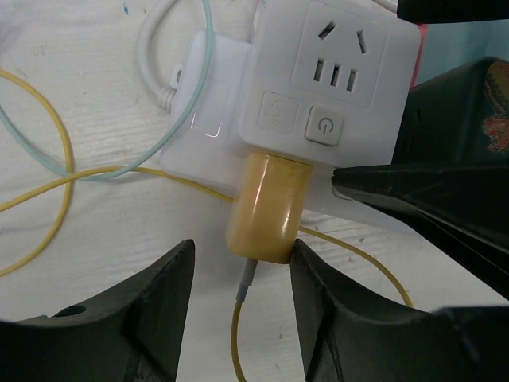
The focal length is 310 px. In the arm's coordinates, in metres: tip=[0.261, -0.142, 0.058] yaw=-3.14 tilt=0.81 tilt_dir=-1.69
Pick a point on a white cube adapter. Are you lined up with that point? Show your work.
White cube adapter: pixel (334, 72)
Spot straight below the gripper: (242, 244)
Error right in the picture ≈ 0.031 m
Error up in the picture ≈ 0.072 m
Picture right, in the arm's axes = (cos(yaw), sin(yaw)) = (cos(-3.14), sin(-3.14)) = (-1.000, -0.002)
Picture up, in the arm's axes = (-sin(yaw), cos(yaw)) = (0.002, -1.000)
Move = error right × picture right + error up × picture up = 0.031 × (-1.000, -0.002) + 0.072 × (0.002, -1.000) = (-0.031, -0.072) m
New position = tip + move = (0.261, -0.142) + (-0.031, -0.072) = (0.230, -0.214) m
Length of the move = √((-0.031)² + (-0.072)²) = 0.078 m
Lined up (within 0.02 m)? 0.078 ≥ 0.02, so no
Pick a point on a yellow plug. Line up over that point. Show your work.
Yellow plug: pixel (266, 207)
Spot straight below the gripper: (242, 244)
Error right in the picture ≈ 0.008 m
Error up in the picture ≈ 0.020 m
Picture right, in the arm's axes = (cos(yaw), sin(yaw)) = (cos(-3.14), sin(-3.14)) = (-1.000, -0.002)
Picture up, in the arm's axes = (-sin(yaw), cos(yaw)) = (0.002, -1.000)
Move = error right × picture right + error up × picture up = 0.008 × (-1.000, -0.002) + 0.020 × (0.002, -1.000) = (-0.008, -0.020) m
New position = tip + move = (0.261, -0.142) + (-0.008, -0.020) = (0.253, -0.162) m
Length of the move = √((-0.008)² + (-0.020)²) = 0.022 m
Lined up already (within 0.02 m)? 0.022 ≥ 0.02, so no
